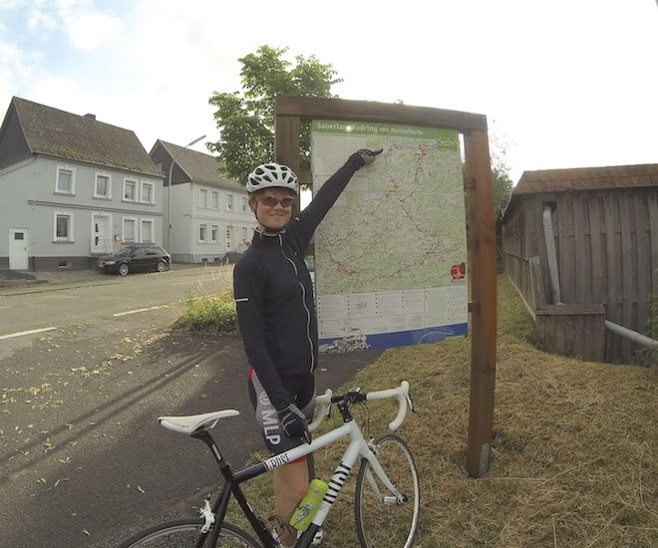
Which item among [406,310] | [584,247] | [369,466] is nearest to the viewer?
[369,466]

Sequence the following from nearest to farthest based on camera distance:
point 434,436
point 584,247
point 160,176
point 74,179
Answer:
point 434,436 < point 584,247 < point 74,179 < point 160,176

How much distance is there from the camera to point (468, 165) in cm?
320

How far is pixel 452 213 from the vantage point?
123 inches

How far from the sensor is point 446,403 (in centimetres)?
443

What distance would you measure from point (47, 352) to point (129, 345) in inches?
47.7

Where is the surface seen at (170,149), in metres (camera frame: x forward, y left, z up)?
(38.12, 13.65, 10.73)

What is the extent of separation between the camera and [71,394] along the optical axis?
5.37m

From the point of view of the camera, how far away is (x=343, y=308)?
9.39ft

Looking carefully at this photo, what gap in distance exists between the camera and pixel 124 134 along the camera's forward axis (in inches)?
1297

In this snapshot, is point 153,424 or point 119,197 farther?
point 119,197

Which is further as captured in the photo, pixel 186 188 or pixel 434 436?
pixel 186 188

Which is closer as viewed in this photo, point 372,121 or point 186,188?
point 372,121

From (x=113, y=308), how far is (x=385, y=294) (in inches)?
421

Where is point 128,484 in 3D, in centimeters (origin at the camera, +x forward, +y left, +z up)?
(347, 158, -166)

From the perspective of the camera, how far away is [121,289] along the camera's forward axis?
16.5 metres

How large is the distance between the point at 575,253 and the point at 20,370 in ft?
27.6

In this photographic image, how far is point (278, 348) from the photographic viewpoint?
2201 mm

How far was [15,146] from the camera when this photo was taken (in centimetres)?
2588

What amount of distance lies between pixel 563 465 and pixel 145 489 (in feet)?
10.3

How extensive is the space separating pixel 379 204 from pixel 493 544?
2197 mm

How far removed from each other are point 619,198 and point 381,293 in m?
5.80

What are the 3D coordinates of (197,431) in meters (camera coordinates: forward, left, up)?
(1.83, 0.54, -0.65)
